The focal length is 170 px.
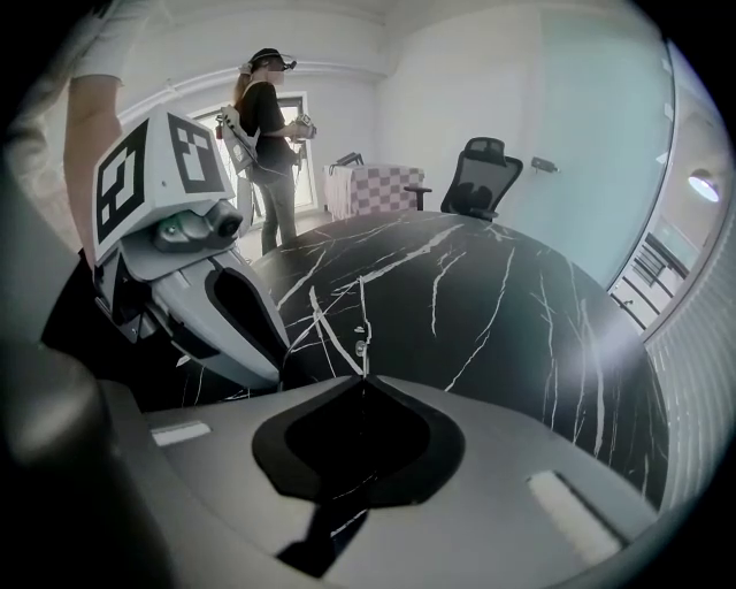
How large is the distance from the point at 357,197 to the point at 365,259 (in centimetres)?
105.8

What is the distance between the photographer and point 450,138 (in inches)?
50.50

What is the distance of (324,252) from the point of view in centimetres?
29.9

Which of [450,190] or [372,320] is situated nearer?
[372,320]

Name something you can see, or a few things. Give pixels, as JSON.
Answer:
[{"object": "person", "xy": [271, 127]}]

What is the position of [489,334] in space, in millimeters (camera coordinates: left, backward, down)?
(-134, -167, 49)

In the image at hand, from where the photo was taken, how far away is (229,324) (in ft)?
0.295

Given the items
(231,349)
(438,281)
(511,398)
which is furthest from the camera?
(438,281)

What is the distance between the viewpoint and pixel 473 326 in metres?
0.176

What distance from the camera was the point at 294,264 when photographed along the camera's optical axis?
0.275m

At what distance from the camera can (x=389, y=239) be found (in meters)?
0.332

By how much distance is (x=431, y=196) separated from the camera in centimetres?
178.6

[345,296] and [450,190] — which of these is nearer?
[345,296]

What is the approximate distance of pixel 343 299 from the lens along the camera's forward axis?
0.211 meters

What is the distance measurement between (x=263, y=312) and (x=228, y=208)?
0.086 m

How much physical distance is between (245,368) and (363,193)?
1292 mm

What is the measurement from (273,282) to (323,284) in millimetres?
82

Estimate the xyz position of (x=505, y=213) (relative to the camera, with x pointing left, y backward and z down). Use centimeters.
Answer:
(-116.1, -117.5, -65.4)
